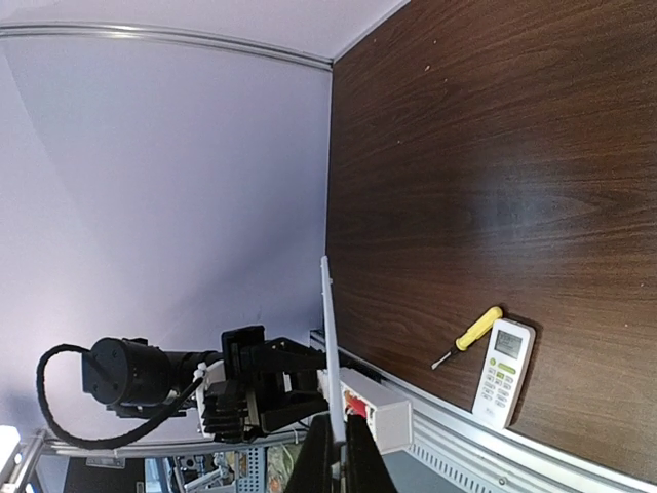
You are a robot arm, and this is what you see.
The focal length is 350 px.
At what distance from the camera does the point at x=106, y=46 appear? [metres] About 0.632 m.
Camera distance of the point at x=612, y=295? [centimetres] 26.6 cm or so.
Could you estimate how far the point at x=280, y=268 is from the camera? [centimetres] Looks like 83.0 cm.
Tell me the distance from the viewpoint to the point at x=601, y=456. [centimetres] Approximately 24.3 cm.
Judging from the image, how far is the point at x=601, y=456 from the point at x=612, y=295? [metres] I'd say 0.175 m.
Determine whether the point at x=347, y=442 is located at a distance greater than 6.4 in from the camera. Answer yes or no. no
